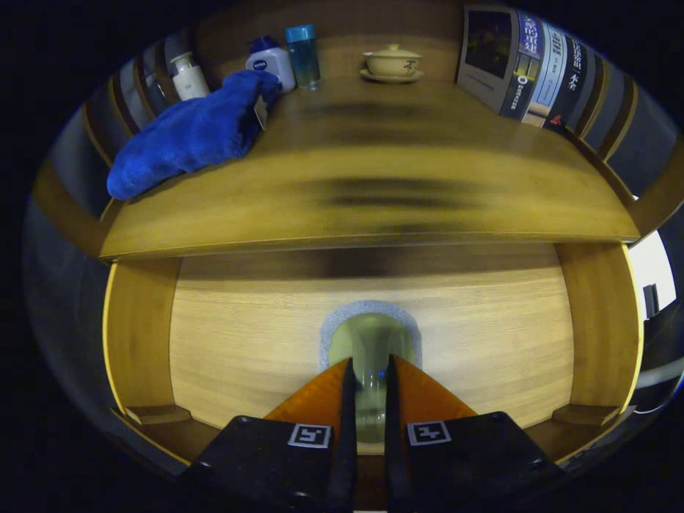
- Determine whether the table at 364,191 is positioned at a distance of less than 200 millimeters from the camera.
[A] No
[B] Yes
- [B] Yes
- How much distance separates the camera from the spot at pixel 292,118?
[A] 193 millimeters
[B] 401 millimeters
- [A] 193 millimeters
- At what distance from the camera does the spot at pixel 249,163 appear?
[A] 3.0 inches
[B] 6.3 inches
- [B] 6.3 inches
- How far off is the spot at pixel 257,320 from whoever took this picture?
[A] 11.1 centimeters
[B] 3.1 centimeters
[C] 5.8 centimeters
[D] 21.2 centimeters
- [D] 21.2 centimeters
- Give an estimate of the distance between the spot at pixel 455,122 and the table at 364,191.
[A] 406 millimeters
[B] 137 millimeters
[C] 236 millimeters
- [B] 137 millimeters
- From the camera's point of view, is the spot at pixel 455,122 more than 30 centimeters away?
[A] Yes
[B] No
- [B] No
